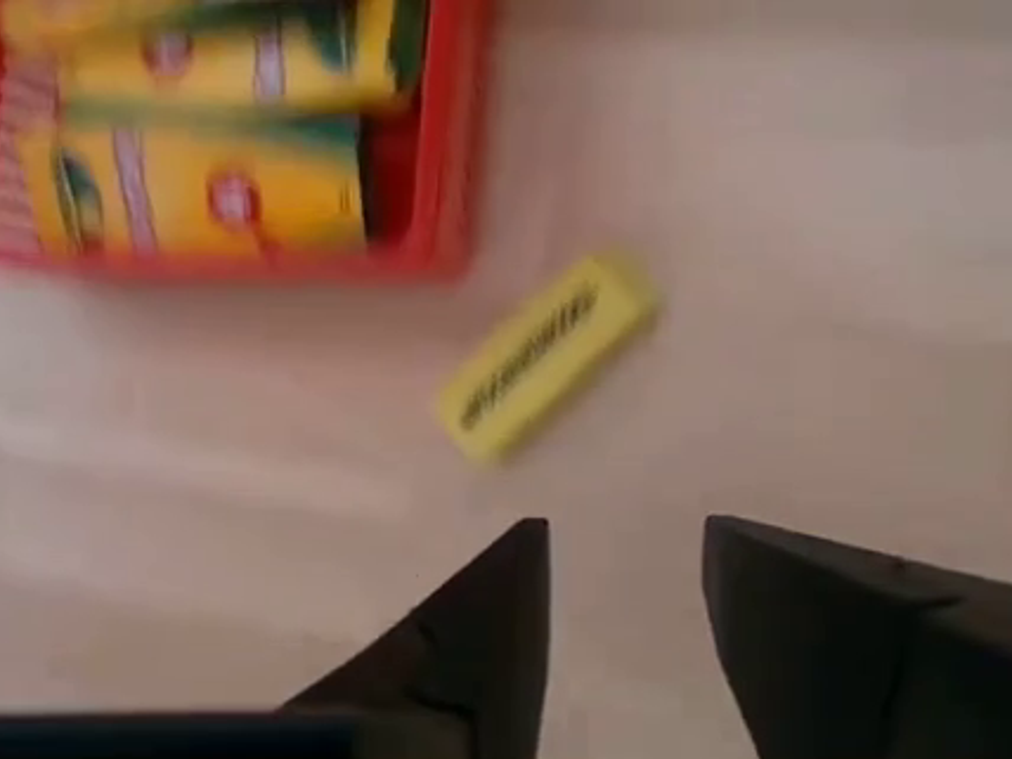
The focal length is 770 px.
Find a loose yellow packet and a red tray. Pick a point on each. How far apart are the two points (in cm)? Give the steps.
Loose yellow packet: at (547, 355), depth ~ 18.3 cm
Red tray: at (440, 225), depth ~ 17.7 cm
Gap across the image ~ 3.8 cm
Depth gap = 18.3 - 17.7 = 0.6 cm
Distance = sqrt(gap across the image**2 + depth gap**2) = sqrt(3.8**2 + 0.6**2) = 3.8 cm
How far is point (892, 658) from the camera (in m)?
0.062
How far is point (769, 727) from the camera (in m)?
0.084
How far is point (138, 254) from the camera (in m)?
0.192
